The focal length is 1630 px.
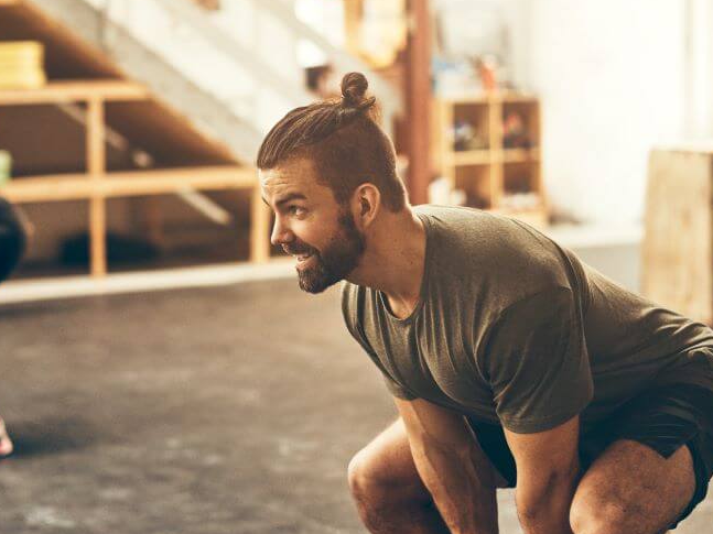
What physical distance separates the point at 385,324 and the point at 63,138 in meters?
7.47

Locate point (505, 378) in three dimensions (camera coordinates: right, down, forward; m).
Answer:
(0.21, 0.15, 2.26)

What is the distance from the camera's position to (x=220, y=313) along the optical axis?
7.57m

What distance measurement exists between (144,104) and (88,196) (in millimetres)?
708

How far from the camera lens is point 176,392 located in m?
5.81

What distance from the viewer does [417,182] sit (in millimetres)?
9686

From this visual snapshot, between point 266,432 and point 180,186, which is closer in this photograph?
point 266,432

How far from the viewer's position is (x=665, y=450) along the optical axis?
241cm

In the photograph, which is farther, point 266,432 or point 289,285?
point 289,285

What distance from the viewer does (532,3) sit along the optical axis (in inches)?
425

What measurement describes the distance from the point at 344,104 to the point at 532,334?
0.42 metres

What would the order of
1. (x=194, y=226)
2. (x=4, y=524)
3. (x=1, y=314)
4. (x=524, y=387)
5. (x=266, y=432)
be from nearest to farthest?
(x=524, y=387) → (x=4, y=524) → (x=266, y=432) → (x=1, y=314) → (x=194, y=226)

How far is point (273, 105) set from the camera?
10061 millimetres

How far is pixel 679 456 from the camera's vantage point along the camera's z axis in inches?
95.9

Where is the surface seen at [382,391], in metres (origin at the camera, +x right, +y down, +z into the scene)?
(0.09, 0.45, 5.81)

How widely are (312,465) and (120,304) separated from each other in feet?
11.0

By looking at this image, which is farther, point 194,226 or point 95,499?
point 194,226

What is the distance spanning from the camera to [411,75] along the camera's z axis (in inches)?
375

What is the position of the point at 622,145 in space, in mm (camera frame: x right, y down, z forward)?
(1686, -769, 10385)

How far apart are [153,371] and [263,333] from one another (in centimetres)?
91

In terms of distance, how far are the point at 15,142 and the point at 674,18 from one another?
4.19 metres

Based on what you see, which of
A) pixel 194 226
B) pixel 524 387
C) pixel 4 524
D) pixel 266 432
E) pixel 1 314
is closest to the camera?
pixel 524 387

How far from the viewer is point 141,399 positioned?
18.7 feet
